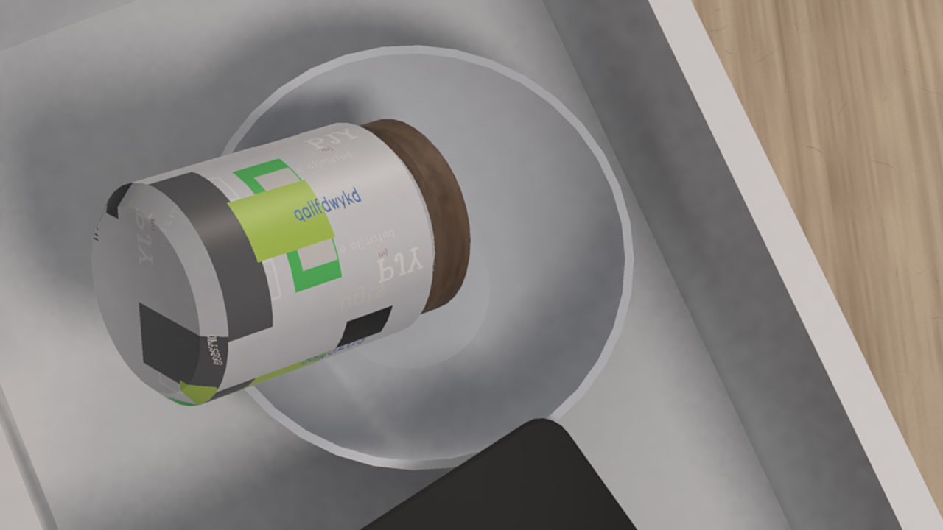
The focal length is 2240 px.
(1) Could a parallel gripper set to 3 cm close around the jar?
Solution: No
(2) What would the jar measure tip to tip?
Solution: About 12.0 cm
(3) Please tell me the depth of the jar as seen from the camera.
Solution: About 67.2 cm
